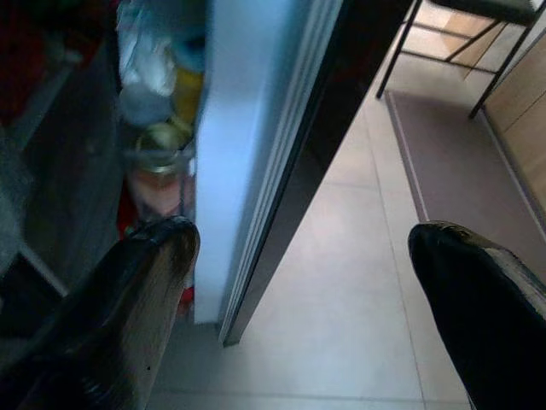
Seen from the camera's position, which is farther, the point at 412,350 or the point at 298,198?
the point at 412,350

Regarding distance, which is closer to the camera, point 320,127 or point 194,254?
point 194,254

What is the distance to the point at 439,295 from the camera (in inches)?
3.35

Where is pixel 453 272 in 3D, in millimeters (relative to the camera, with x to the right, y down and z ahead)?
(41, 16, 79)

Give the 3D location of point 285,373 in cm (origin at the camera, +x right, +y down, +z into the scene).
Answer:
(2.3, 37.9, 76.2)

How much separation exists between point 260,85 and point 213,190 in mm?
114

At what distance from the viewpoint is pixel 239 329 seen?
651mm

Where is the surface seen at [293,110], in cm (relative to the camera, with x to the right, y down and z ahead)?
(1.2, -5.6, 21.2)

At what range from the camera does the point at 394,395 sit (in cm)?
77.4

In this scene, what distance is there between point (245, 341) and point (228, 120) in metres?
0.661

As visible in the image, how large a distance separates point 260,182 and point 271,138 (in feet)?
0.160

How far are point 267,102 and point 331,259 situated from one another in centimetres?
75.2

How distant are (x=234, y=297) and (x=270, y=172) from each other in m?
0.298

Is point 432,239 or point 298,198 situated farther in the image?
point 298,198

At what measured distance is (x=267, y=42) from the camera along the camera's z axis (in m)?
0.189

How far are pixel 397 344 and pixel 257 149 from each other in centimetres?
75.6

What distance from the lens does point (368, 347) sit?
2.685 ft

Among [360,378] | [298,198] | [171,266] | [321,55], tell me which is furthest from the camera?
[360,378]

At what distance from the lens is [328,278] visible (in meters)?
0.896

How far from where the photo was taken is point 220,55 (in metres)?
0.192

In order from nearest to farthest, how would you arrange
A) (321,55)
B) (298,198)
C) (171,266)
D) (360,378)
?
(171,266)
(321,55)
(298,198)
(360,378)

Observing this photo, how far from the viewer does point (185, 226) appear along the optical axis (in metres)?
0.095

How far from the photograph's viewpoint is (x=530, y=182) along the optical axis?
3.956 ft
